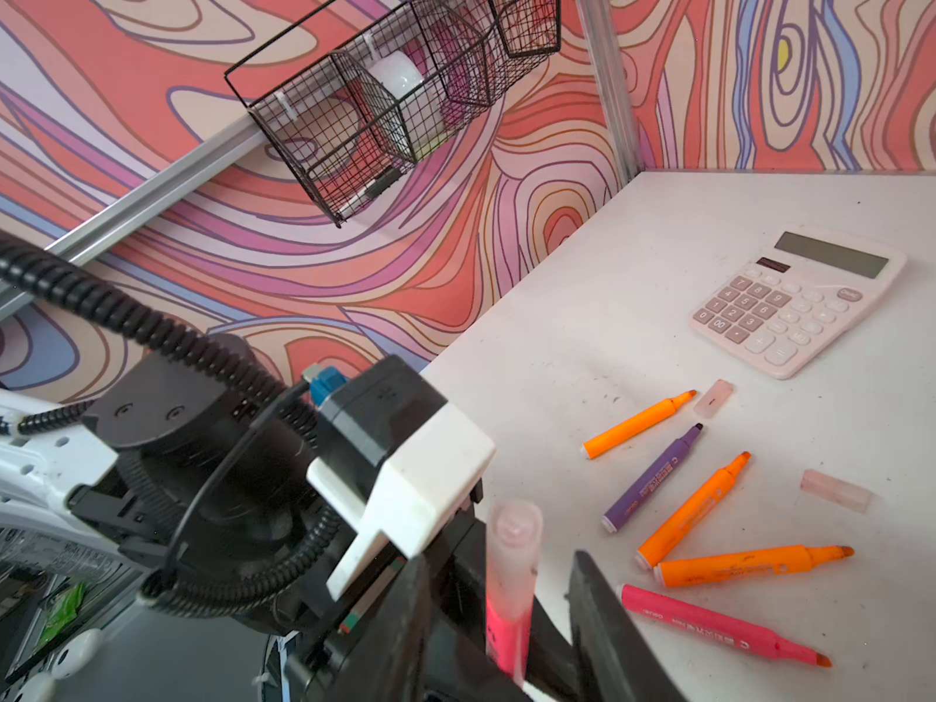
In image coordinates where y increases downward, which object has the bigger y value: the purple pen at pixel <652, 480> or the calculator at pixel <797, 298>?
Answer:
the purple pen
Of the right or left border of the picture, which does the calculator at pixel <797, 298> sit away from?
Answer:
left
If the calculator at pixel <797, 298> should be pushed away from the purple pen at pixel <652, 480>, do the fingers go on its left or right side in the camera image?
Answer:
left
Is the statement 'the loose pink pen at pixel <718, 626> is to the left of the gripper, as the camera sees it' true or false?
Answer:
false
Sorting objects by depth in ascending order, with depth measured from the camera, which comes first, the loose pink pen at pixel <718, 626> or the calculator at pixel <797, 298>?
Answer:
the loose pink pen
